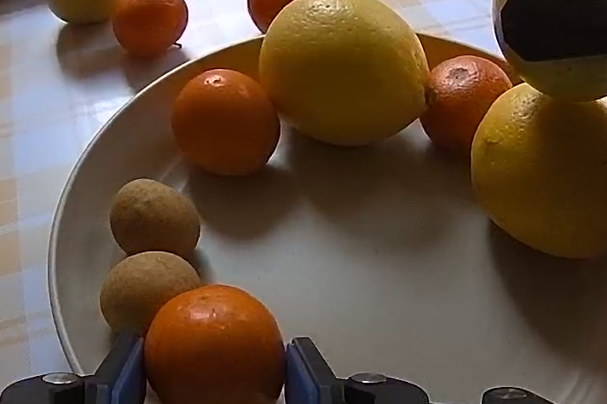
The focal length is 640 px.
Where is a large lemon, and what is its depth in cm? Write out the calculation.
Pixel: (343, 63)
Edge pixels: (259, 67), (428, 67)
Size in pixels = 428 - 259 = 169 px
True size ≈ 5.9 cm
Distance = focal length × true size / size in pixels = 640 × 5.9 / 169 = 22.3 cm
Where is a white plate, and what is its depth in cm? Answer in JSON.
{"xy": [372, 252], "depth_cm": 20.3}
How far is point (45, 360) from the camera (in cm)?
19.3
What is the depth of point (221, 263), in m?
0.208
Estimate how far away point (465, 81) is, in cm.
21.3
